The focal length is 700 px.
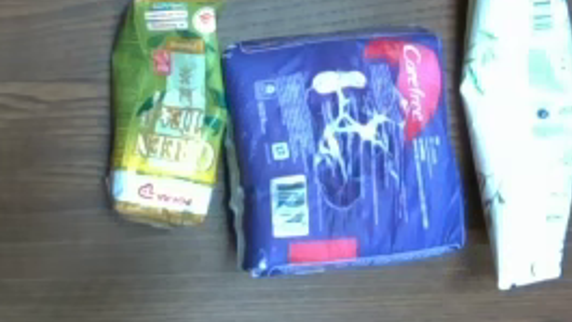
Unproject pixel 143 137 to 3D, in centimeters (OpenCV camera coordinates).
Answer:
(-8.1, -1.3, 38.8)

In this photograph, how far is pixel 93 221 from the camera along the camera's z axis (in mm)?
418

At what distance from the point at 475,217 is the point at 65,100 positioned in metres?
0.267

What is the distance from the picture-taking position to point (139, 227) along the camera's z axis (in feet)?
1.391

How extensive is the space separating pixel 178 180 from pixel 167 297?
8.4 centimetres

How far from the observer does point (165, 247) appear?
428 mm

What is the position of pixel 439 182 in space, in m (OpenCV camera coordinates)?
(0.081, 0.011, 0.400)

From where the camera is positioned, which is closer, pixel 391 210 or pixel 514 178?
pixel 391 210

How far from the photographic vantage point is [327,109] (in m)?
0.386

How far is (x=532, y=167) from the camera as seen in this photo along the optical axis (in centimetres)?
43.7

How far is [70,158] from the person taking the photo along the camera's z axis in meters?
0.414

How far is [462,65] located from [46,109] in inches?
10.15

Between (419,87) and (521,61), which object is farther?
(521,61)

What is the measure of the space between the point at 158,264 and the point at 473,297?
199 millimetres

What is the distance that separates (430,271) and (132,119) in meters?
0.211

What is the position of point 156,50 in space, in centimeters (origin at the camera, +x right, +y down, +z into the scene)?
(-7.4, -6.3, 39.1)

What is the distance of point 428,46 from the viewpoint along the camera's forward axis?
401 mm

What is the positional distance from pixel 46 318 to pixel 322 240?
173mm

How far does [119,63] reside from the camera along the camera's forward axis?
404 mm

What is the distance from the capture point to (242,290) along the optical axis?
439 mm
